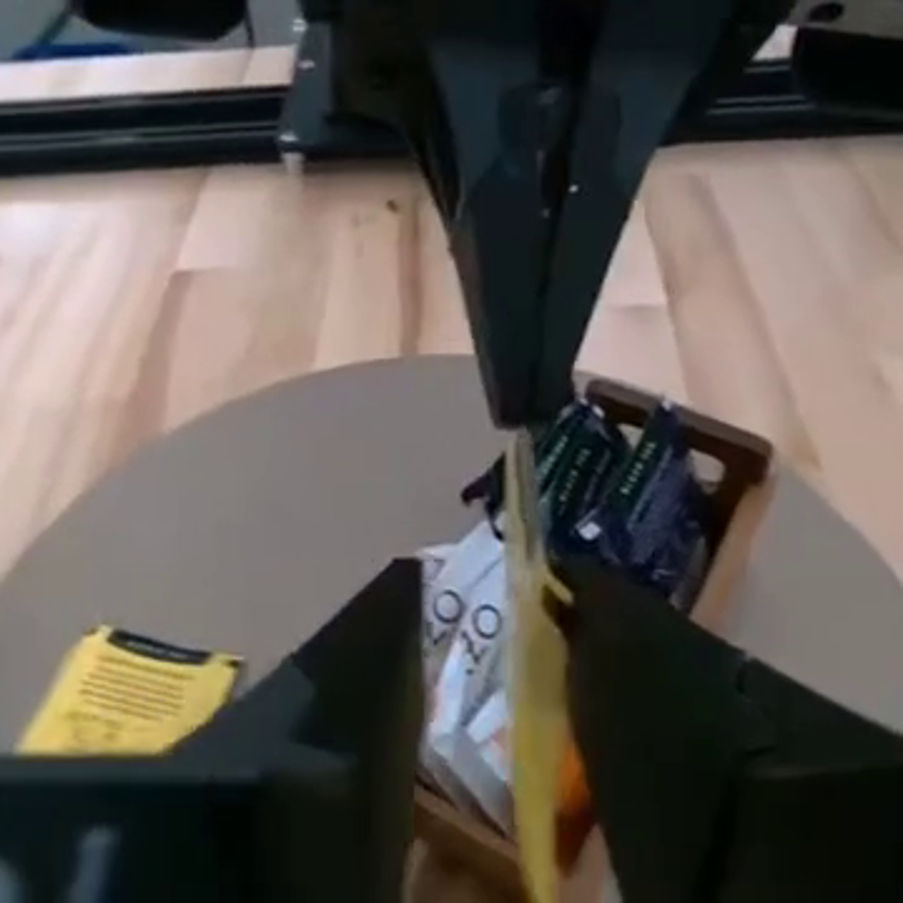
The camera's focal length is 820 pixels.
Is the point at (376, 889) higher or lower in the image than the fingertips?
lower
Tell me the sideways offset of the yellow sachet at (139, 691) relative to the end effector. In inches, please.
left by 4.5 in
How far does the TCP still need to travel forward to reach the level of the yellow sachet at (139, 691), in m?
~0.154 m
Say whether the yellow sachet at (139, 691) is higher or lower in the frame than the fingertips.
lower
